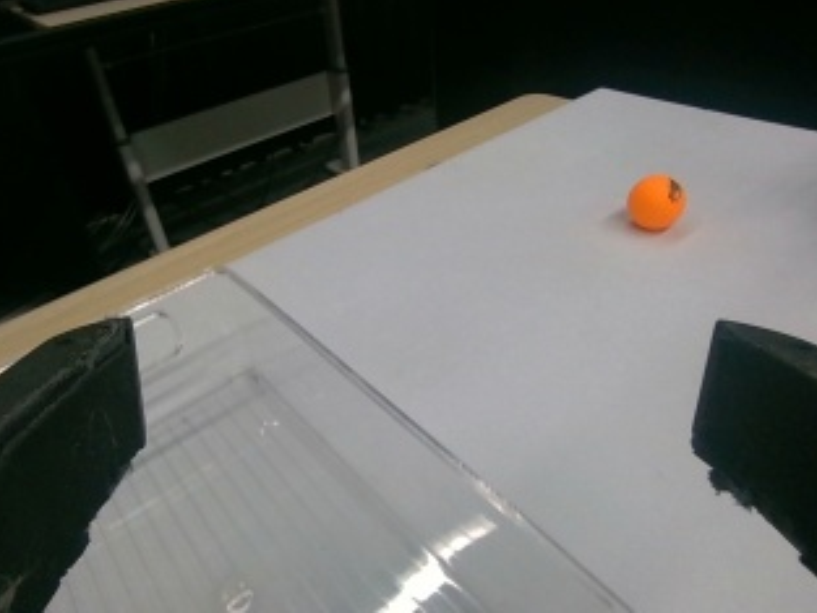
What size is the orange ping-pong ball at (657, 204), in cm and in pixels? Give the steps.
Physical span ≈ 3.8 cm
Edge pixels: (636, 183), (673, 220)
Span in pixels = √((673 - 636)² + (220 - 183)²) = 52 px
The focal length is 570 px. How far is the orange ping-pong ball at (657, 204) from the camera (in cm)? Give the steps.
Depth = focal length · physical span / span in pixels = 570 · 3.8 / 52 = 41.7 cm
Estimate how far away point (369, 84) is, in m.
2.365
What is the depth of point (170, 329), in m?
0.403
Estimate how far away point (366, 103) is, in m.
2.401
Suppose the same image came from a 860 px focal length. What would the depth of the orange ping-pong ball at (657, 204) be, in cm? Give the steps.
Depth = focal length · physical span / span in pixels = 860 · 3.8 / 52 = 62.8 cm
